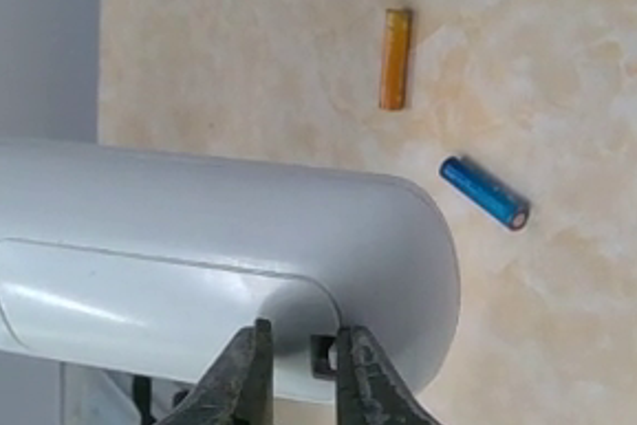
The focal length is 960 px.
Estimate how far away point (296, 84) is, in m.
0.48
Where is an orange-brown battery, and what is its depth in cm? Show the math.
Position in the image: (395, 16)
Edge pixels: (392, 109), (400, 10)
Size in the image = √((400 - 392)² + (109 - 10)²) = 99 px
Physical size ≈ 4.2 cm
Distance = focal length · physical size / size in the image = 960 · 4.2 / 99 = 40.7 cm
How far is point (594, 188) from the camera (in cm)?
33.9
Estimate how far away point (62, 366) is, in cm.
80.7
